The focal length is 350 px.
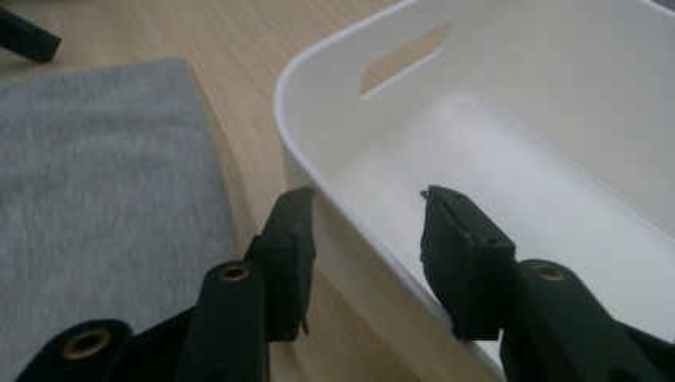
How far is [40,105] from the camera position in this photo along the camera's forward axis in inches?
6.94

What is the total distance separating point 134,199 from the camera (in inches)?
6.38

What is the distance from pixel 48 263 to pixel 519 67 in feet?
0.946

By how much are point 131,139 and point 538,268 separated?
0.618ft

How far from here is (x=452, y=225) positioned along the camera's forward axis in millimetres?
81

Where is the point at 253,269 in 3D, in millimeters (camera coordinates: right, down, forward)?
(-16, 15, 68)

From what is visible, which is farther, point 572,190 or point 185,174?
point 572,190

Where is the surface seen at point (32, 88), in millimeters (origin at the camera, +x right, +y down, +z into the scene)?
(-166, -57, 188)

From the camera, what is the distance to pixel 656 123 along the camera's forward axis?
0.636 feet

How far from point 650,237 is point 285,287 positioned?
0.242 m

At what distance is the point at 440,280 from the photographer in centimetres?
8.8

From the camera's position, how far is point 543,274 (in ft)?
0.221

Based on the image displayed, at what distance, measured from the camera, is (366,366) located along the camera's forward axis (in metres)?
0.159

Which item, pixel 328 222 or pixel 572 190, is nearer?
pixel 328 222

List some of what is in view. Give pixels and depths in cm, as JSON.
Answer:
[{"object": "garment", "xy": [96, 198], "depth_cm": 16.2}, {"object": "tub", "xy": [557, 78], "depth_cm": 22.2}]

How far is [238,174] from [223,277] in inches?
5.73

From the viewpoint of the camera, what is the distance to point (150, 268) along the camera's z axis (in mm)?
142

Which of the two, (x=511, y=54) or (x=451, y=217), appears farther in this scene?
(x=511, y=54)
